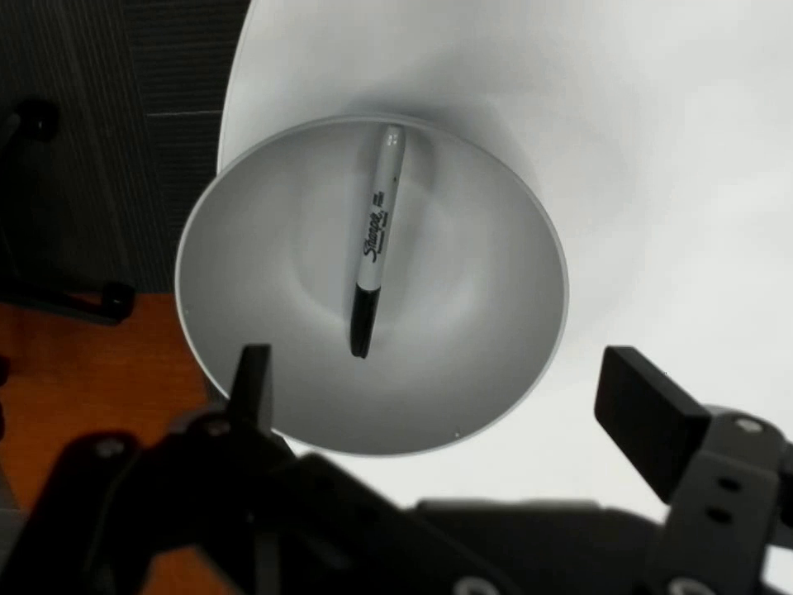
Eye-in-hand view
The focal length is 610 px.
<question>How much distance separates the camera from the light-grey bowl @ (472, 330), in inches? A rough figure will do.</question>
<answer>13 inches.</answer>
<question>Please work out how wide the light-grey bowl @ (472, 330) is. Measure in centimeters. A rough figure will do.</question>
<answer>18 centimeters.</answer>
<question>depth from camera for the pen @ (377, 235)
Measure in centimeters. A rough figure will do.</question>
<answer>30 centimeters.</answer>
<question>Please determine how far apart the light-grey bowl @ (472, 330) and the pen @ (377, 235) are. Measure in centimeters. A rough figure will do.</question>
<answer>8 centimeters.</answer>
